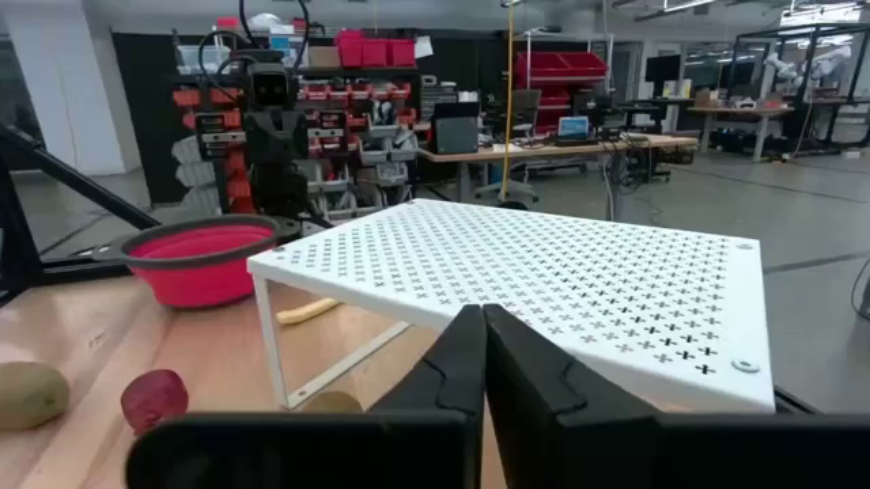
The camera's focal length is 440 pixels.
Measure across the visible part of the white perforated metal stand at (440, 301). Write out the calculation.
Physical size: about 32.4 cm
Endpoints: (257, 296), (764, 311)
Size in pixels = sqrt((764 - 257)^2 + (311 - 296)^2) = 507 px
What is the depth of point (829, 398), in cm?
158.0
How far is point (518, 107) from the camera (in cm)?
363.6
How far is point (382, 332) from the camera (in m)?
0.488
